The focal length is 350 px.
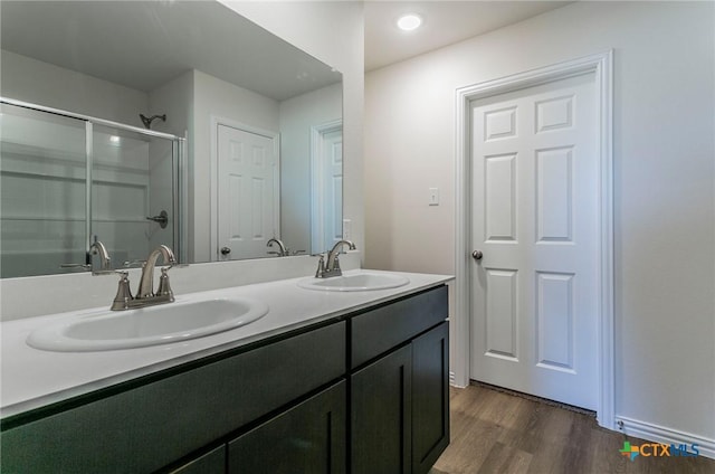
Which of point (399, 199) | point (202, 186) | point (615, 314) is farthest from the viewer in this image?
point (399, 199)

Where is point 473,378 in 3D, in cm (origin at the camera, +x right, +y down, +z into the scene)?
(79, 96, 235)

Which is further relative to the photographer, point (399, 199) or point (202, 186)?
point (399, 199)

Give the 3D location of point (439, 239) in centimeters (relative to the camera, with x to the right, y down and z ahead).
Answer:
(56, 2, 237)

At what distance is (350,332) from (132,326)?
576mm

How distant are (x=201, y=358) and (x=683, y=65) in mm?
2309

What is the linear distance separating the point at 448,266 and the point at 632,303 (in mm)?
981

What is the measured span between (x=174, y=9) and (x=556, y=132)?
78.6 inches

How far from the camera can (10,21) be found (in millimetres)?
860

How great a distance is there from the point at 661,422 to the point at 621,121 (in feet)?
4.91

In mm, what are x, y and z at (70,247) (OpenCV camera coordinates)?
(-776, 29, 934)

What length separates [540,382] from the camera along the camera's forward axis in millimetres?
2107

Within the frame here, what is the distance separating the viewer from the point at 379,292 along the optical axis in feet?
3.99

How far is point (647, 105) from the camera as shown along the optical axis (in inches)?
66.9

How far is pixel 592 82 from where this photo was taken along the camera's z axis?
75.5 inches

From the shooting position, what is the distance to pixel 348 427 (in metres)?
0.98

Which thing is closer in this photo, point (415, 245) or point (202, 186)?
point (202, 186)

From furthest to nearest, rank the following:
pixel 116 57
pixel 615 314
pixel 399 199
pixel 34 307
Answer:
pixel 399 199
pixel 615 314
pixel 116 57
pixel 34 307

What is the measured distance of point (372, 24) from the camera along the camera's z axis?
210 centimetres

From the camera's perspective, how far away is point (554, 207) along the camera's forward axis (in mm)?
2041

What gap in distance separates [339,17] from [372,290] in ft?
4.78

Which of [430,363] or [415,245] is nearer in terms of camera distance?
[430,363]

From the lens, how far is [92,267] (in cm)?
97
